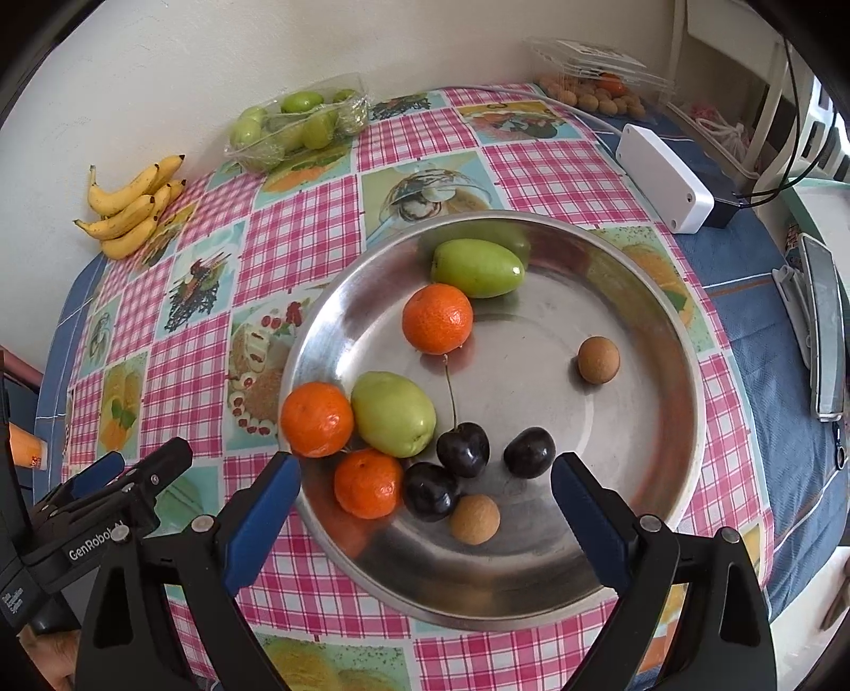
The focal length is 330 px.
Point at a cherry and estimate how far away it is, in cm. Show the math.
Location: (464, 449)
Edges: (443, 465), (487, 438)
Apparent size = √((487 - 443)² + (465 - 438)²) = 52 px
Physical size ≈ 2.6 cm
Depth = focal length × physical size / apparent size = 330 × 2.6 / 52 = 16.5 cm
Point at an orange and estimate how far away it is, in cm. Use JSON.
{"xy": [367, 482], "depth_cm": 14.9}
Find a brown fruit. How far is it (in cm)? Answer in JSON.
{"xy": [474, 520], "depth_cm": 14.3}
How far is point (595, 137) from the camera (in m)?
0.256
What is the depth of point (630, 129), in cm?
20.1
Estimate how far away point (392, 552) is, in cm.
15.2
